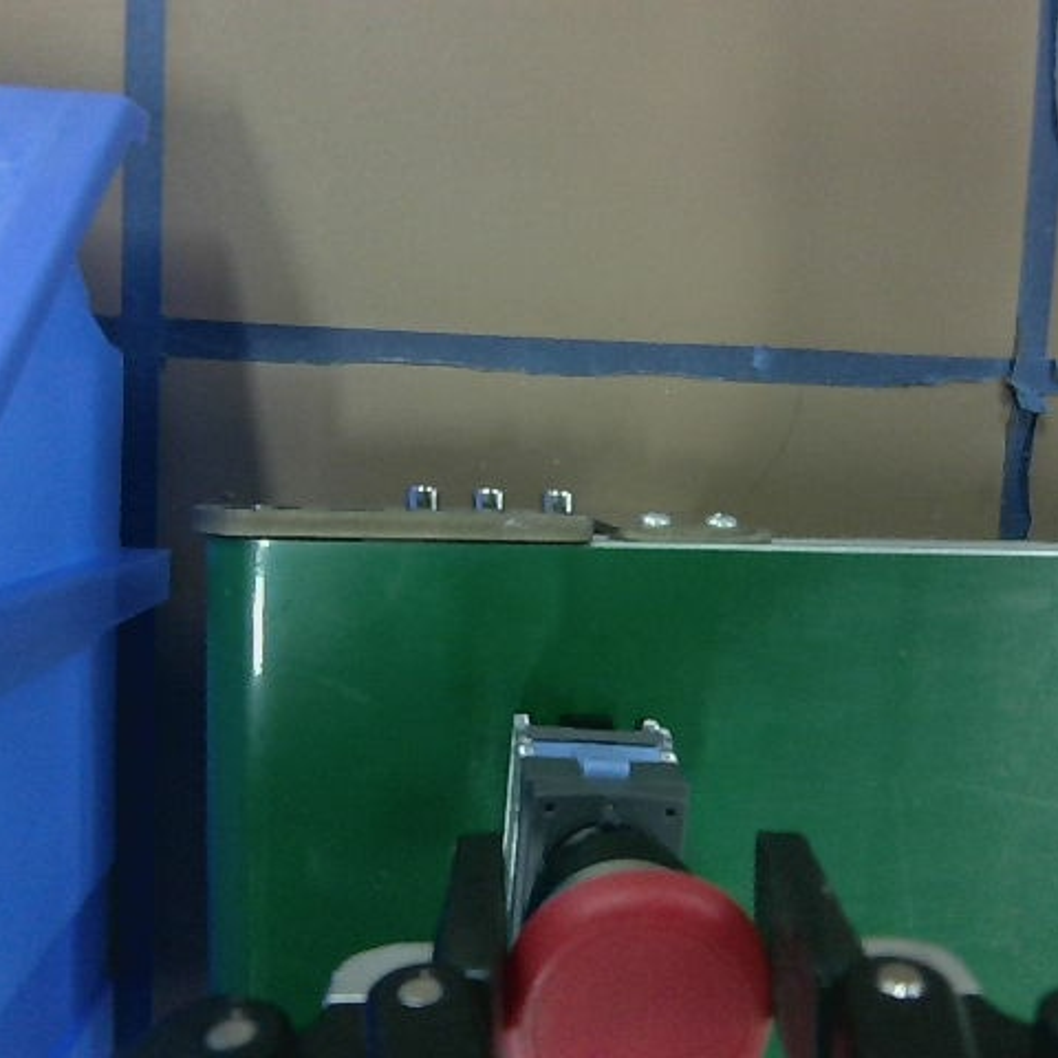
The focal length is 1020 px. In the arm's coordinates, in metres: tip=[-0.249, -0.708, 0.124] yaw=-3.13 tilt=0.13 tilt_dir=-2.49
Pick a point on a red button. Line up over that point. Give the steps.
Red button: at (638, 964)
Where the gripper would land: (548, 725)
Gap right in the image ~ -0.005 m (measured in the arm's xy plane; from this camera angle, the point appears right of the landing spot)
Gap up in the image ~ 0.006 m (measured in the arm's xy plane; from this camera angle, the point appears below the landing spot)
Image right, in the arm's axes = (cos(yaw), sin(yaw)) = (cos(-3.13), sin(-3.13)) = (-1.000, -0.012)
Image up, in the arm's axes = (-sin(yaw), cos(yaw)) = (0.012, -1.000)
Move = gap right * image right + gap up * image up = -0.005 * (-1.000, -0.012) + 0.006 * (0.012, -1.000) = (0.005, -0.006) m
Target = tip + move = (-0.249, -0.708) + (0.005, -0.006) = (-0.244, -0.714) m
Distance to move = sqrt(0.005**2 + (-0.006)**2) = 0.008 m
Already lined up (within 0.02 m)? 0.008 < 0.02, so yes
